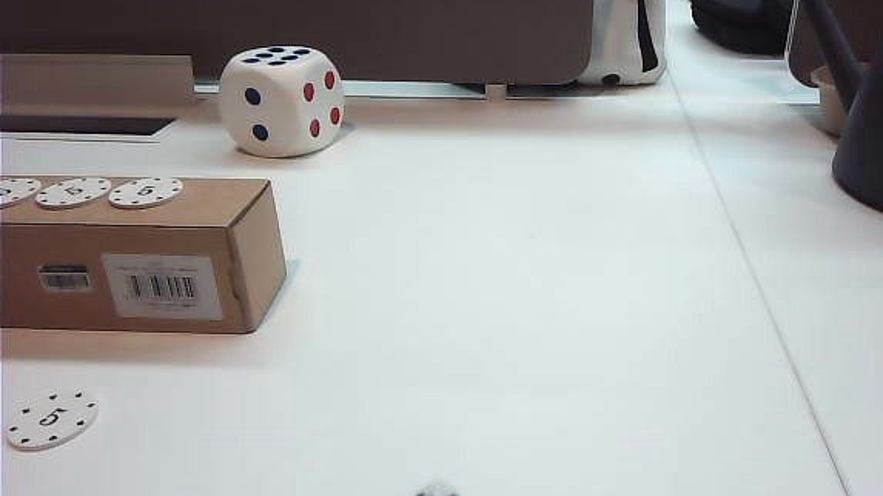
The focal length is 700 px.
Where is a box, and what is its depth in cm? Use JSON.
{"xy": [193, 264], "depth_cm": 37.5}
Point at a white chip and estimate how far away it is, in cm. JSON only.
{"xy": [145, 191], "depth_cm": 39.9}
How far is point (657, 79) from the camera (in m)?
0.815
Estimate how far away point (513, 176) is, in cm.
58.5
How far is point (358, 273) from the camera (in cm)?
45.0
